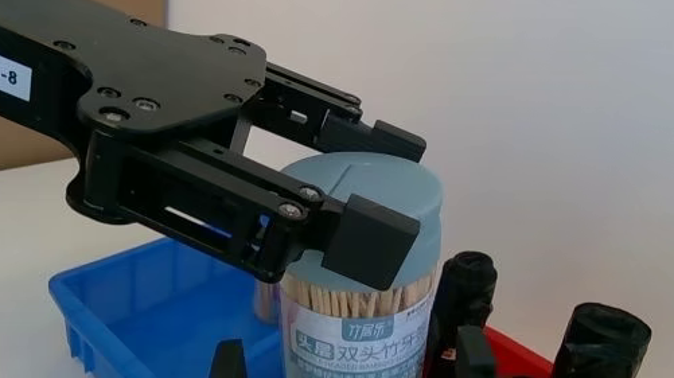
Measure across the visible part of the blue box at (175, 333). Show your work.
Actual size ~ 16.4 cm
Edge pixels: (83, 364), (252, 308)
Size in pixels = sqrt((252 - 83)**2 + (364 - 308)**2) = 178 px
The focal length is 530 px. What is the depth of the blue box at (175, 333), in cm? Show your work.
Distance = focal length * actual size / size in pixels = 530 * 16.4 / 178 = 48.8 cm
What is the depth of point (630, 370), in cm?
31.8
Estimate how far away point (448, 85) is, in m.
0.536
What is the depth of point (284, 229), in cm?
11.4
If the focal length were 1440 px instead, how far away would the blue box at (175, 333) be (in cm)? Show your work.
Distance = focal length * actual size / size in pixels = 1440 * 16.4 / 178 = 132.7 cm
